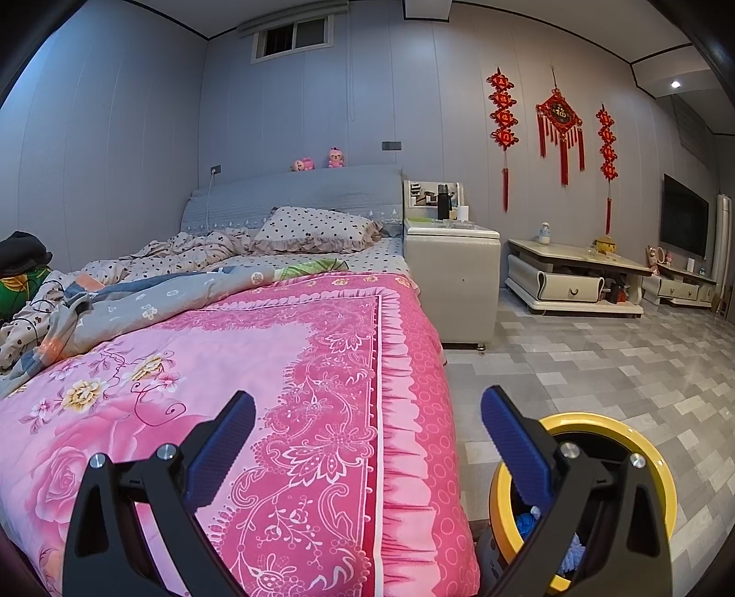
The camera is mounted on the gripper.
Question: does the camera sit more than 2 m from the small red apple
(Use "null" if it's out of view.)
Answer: null

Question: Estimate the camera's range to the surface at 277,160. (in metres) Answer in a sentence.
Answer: Along the camera's viewing axis, the surface at 277,160 is 2.20 m out.

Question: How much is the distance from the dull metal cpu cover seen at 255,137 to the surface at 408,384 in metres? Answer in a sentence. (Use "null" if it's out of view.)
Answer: null

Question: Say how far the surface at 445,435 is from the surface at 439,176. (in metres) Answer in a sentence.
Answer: In the real scene, the surface at 445,435 and the surface at 439,176 are separated by 2.30 m, point to point.

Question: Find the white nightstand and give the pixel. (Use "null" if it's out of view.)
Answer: 453,271

